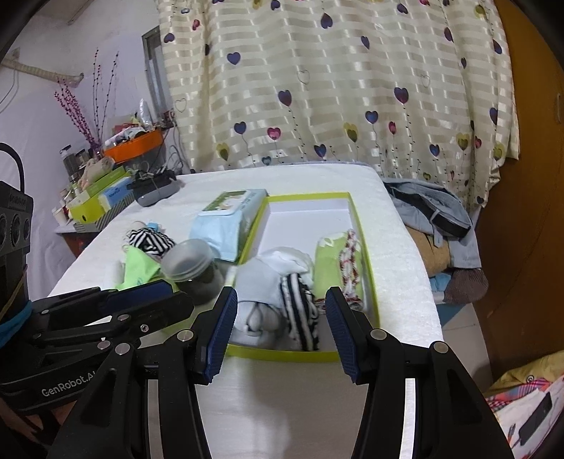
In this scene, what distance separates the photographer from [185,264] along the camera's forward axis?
242mm

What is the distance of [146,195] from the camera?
545 millimetres

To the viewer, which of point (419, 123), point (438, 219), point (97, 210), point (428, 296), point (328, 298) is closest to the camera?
point (328, 298)

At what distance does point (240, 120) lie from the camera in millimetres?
710

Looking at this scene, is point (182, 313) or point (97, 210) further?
point (97, 210)

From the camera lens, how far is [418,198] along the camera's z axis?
22.73 inches

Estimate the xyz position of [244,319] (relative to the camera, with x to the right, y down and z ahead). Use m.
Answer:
(-0.032, 0.079, 0.181)

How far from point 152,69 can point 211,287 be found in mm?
1065

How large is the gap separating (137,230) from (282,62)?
659 millimetres

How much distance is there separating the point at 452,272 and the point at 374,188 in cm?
41.3

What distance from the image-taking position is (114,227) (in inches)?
19.62

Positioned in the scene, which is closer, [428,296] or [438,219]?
[428,296]

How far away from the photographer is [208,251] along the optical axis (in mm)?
254

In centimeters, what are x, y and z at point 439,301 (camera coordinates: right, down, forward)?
(51.2, 22.9, 55.3)

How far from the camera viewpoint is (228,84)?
2.080 feet

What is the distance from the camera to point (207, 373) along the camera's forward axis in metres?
0.062

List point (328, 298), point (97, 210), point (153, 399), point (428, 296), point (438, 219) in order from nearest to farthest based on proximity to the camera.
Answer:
point (328, 298) < point (153, 399) < point (428, 296) < point (438, 219) < point (97, 210)

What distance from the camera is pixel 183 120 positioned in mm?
660

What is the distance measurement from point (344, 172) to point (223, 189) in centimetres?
31.3

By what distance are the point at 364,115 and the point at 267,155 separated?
0.383 meters

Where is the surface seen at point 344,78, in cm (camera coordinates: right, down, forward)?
(20.9, -50.2, 58.7)

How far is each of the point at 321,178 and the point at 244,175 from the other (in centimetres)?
22.0

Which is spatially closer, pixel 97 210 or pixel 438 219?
pixel 438 219
